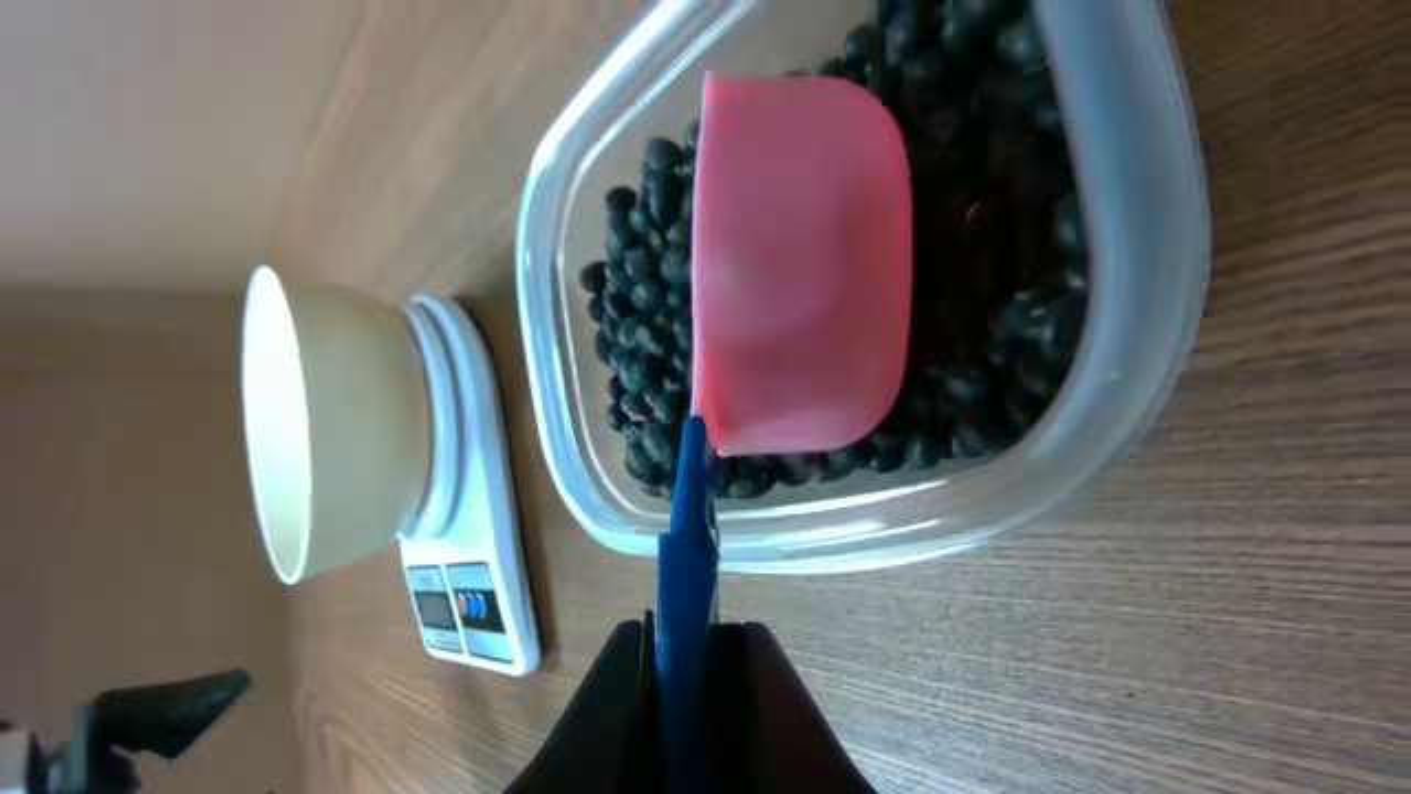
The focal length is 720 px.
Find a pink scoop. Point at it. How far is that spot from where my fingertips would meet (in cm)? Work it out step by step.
Where the fingertips would meet: at (696, 658), depth ≈ 9.5 cm
Pink scoop: at (801, 232), depth ≈ 11.9 cm
Forward = object depth − fingertip depth = 11.9 − 9.5 = 2.4 cm
Right of the fingertips ≈ 1.7 cm
Down from the fingertips ≈ -6.2 cm
Straight-line distance = √(forward² + right² + down²) = √(2.4² + 1.7² + (-6.2)²) = 6.9 cm
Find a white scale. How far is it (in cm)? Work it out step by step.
Pixel: (464, 561)
Edge pixels: (420, 296), (481, 666)
Apparent span = √((481 − 420)² + (666 − 296)²) = 375 px
Physical span ≈ 21.3 cm
Depth = focal length × physical span ÷ apparent span = 720 × 21.3 ÷ 375 = 40.9 cm
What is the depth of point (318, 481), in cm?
32.1
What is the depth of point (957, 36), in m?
0.124
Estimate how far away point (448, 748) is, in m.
0.509
